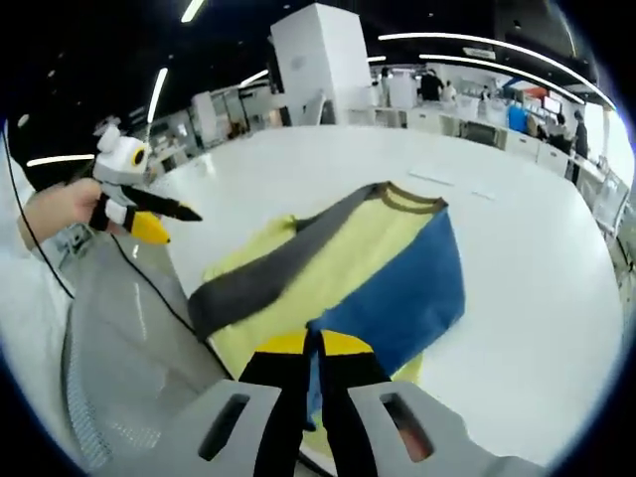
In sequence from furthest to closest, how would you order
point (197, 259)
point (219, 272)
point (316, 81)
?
point (316, 81) > point (197, 259) > point (219, 272)

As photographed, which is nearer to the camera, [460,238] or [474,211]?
[460,238]

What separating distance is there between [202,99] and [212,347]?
6300 millimetres

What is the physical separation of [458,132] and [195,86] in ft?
19.664

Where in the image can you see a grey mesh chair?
(119, 348)

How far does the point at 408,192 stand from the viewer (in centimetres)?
40.9

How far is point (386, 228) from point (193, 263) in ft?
1.194

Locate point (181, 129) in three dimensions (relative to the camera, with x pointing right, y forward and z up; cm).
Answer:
(-356.5, 428.7, 293.7)

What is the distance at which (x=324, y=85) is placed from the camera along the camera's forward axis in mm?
2372

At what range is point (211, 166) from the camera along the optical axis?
937 mm

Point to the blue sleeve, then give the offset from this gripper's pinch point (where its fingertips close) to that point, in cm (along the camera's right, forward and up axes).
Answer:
[397, 298], offset (8.9, 10.3, -1.6)

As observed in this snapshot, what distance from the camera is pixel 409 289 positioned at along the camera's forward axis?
235 millimetres

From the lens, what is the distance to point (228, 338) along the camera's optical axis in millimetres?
229

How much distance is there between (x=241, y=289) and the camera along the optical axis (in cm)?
27.9

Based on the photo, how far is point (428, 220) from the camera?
1.113 feet

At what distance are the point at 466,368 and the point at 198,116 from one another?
6.416 m

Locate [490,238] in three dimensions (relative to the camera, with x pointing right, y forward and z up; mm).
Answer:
(310, 275, 2)

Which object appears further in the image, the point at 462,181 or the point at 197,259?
the point at 462,181

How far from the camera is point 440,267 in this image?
242 millimetres
